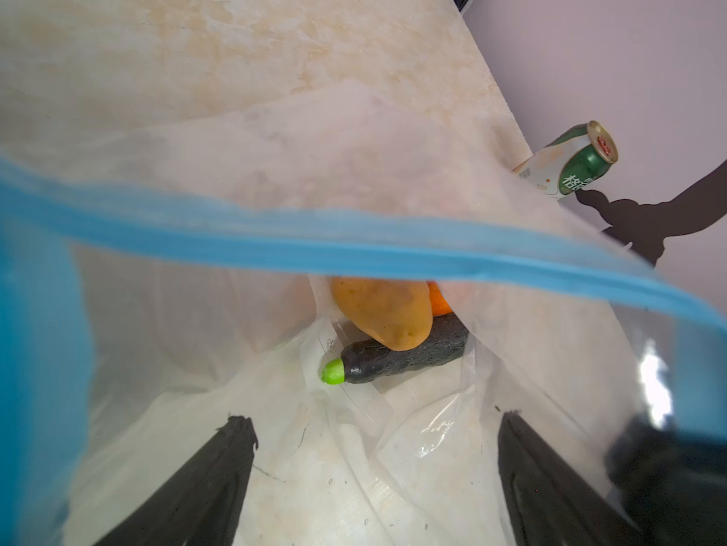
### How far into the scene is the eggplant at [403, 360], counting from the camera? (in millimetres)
about 243 millimetres

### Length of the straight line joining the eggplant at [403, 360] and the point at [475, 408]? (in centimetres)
about 11.4 centimetres

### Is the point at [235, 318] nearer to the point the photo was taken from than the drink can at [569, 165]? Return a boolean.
true

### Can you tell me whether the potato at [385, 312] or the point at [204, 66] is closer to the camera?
the potato at [385, 312]

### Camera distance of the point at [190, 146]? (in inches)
about 9.8 inches

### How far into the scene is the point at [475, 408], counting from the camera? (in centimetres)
about 30.1 centimetres

